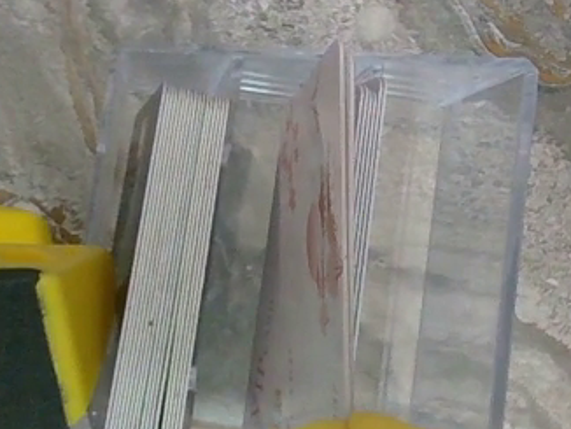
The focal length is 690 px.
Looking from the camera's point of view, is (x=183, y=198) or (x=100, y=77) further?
(x=100, y=77)

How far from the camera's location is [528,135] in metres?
0.200

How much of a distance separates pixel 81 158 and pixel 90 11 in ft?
0.157

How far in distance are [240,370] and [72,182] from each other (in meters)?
0.078

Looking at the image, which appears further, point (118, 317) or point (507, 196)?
point (507, 196)

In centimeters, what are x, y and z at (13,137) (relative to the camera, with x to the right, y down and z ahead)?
(-8.5, -2.5, 22.2)

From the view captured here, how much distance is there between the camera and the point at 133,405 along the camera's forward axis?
0.514ft

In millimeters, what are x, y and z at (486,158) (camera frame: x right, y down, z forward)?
(60, -17, 201)

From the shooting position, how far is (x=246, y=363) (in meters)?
0.206

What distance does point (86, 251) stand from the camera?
0.163 m

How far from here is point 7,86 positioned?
0.733 ft

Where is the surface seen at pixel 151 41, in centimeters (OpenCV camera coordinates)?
(-4.2, -5.5, 21.9)

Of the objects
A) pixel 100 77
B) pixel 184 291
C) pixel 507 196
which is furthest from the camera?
pixel 100 77

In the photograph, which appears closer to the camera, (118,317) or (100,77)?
(118,317)

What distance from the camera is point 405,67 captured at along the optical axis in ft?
0.680

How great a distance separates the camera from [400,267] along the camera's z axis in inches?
7.95

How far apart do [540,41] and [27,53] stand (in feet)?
0.531

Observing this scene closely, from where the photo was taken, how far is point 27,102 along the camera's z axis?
0.222m

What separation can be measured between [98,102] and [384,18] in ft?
0.306

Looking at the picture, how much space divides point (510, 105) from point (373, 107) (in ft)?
0.137

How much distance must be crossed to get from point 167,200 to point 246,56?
0.075m

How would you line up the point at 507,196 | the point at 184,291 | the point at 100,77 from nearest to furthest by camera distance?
the point at 184,291, the point at 507,196, the point at 100,77

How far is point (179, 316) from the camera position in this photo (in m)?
0.157
